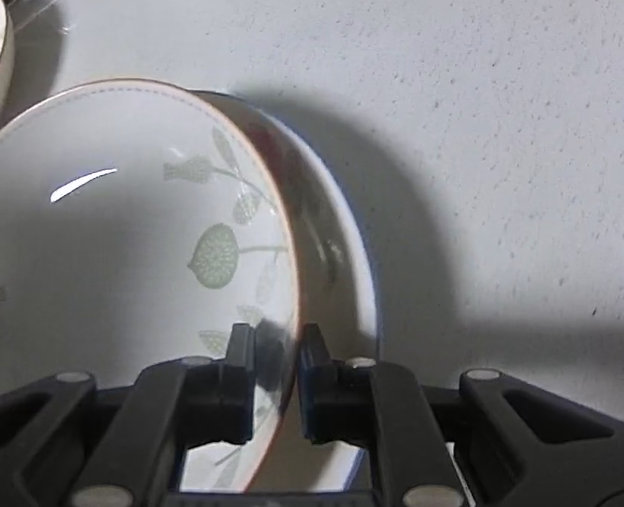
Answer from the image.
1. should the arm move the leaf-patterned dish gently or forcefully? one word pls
Gently
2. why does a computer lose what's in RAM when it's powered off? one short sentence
RAM is volatile, so it needs constant power to keep its data.
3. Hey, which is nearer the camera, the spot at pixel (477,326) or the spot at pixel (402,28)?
the spot at pixel (477,326)
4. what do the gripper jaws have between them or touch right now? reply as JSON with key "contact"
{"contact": "rim of the leaf-patterned bowl"}
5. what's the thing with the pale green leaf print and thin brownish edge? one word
Bowl
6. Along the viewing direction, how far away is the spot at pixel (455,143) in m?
0.198 m
